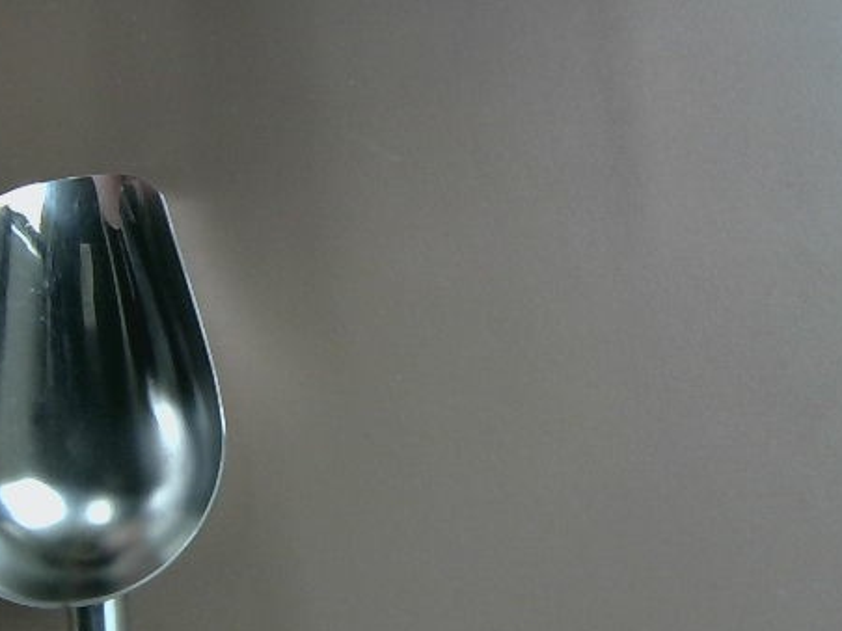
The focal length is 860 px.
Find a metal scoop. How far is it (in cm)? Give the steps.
Pixel: (79, 425)
Endpoints: (56, 605), (106, 175)
Apparent span = sqrt((106 - 56)^2 + (605 - 175)^2) = 433 px
Physical span ≈ 14.9 cm
Distance from the camera = focal length * physical span / apparent span = 860 * 14.9 / 433 = 29.6 cm
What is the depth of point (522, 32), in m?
0.340
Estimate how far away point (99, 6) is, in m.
0.328
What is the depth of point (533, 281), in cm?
33.8
